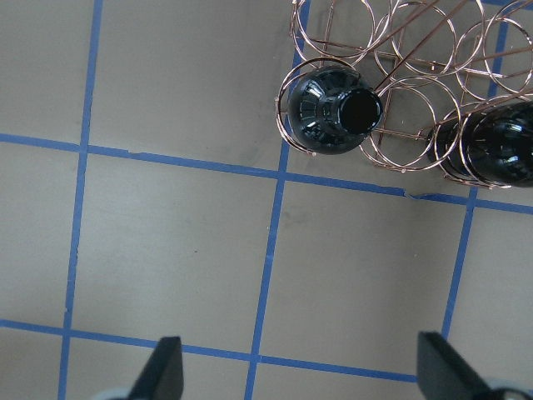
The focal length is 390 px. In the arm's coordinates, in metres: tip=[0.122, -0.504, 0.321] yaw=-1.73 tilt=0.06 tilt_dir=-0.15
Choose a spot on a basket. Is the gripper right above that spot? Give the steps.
Basket: pixel (400, 50)
Going straight down, the gripper lands at: (279, 233)
Offset right in the picture ≈ 0.149 m
Offset up in the picture ≈ 0.217 m
Picture right, in the arm's axes = (cos(yaw), sin(yaw)) = (cos(-1.73), sin(-1.73)) = (-0.159, -0.987)
Picture up, in the arm's axes = (-sin(yaw), cos(yaw)) = (0.987, -0.159)
Move = offset right × picture right + offset up × picture up = 0.149 × (-0.159, -0.987) + 0.217 × (0.987, -0.159) = (0.190, -0.182) m
Target = tip + move = (0.122, -0.504) + (0.190, -0.182) = (0.312, -0.686) m
Distance to move = √(0.190² + (-0.182)²) = 0.263 m
Lined up (within 0.02 m)? 0.263 ≥ 0.02, so no
